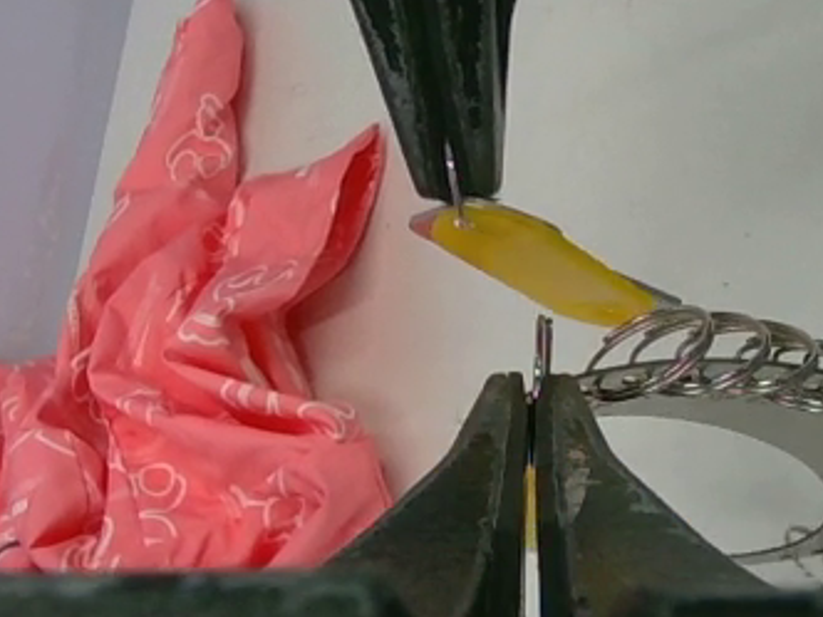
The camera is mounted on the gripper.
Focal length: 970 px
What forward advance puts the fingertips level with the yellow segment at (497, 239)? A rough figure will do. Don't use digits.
Two centimetres
